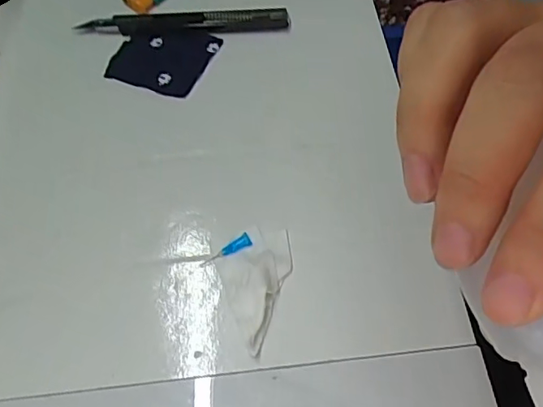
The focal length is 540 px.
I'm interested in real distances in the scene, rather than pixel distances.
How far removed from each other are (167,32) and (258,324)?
21.8cm

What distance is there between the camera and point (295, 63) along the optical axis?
0.370 metres

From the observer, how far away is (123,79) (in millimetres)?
360

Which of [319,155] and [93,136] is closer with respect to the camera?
[319,155]

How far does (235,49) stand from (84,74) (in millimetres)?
103

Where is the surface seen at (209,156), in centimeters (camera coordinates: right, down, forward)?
(-4.0, -3.1, 35.2)

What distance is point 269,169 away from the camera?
337 millimetres

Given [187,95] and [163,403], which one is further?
[187,95]

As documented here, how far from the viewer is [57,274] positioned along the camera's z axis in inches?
15.63

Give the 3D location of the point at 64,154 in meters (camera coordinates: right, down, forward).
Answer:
(-0.143, -0.034, 0.375)

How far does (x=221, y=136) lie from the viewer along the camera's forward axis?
349mm

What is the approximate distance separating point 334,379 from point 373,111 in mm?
166

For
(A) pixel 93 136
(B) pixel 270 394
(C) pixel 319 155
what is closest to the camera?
(B) pixel 270 394

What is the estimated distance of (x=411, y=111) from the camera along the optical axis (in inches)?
5.01

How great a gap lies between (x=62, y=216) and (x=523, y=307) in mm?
347

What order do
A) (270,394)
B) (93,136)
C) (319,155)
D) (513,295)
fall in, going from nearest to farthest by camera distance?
(513,295)
(270,394)
(319,155)
(93,136)

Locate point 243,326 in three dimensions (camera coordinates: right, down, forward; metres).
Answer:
(-0.013, 0.060, 0.265)

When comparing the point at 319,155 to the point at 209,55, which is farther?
the point at 209,55

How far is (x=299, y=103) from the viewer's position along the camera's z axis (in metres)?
0.351

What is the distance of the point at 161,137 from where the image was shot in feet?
1.184

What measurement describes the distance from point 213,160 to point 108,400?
0.518 ft

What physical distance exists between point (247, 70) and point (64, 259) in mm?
190

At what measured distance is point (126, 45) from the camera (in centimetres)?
37.7
